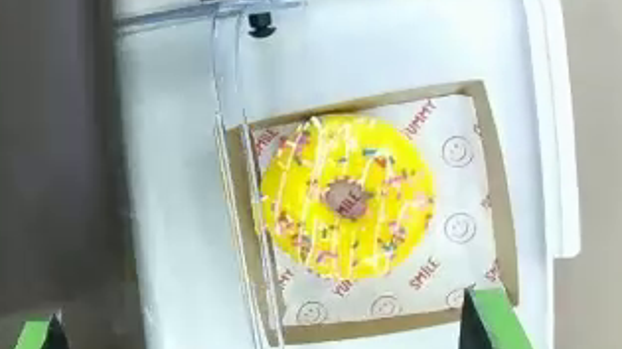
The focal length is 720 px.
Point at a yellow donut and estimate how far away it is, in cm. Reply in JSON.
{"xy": [346, 186], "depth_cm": 37.3}
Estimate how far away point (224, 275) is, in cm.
42.4
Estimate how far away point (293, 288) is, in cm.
40.2
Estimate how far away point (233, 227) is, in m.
0.39
